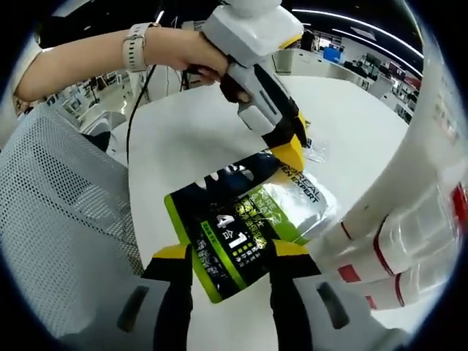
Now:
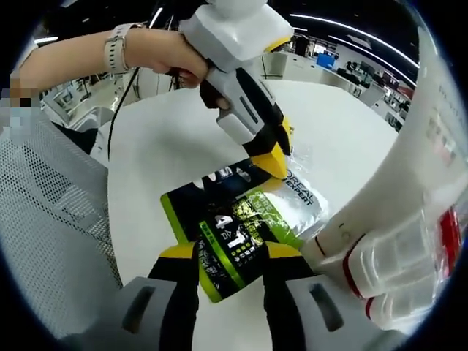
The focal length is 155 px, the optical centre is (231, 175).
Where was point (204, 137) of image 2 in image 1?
[224, 133]
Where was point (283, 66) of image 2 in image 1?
[290, 62]
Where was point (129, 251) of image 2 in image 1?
[155, 248]
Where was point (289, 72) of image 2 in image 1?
[297, 67]
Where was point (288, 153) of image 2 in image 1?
[305, 145]
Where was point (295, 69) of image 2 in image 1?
[301, 64]
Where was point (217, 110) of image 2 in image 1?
[236, 104]
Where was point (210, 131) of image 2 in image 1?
[229, 126]
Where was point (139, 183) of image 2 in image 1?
[162, 180]
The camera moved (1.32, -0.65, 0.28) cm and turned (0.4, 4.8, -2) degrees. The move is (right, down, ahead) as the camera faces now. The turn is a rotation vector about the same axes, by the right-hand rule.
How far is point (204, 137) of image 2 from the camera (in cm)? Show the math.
In image 1: (224, 133)
Lens distortion: small
With the camera's turn undone = (224, 133) rotated by (-0.4, -4.8, 2) degrees = (212, 133)
Shift in x = 212 - 204 = 8 px, too small to triangulate
Estimated depth: about 21.7 cm
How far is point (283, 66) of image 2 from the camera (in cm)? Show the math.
In image 1: (290, 62)
Lens distortion: too large to triangulate
Estimated depth: about 274.2 cm
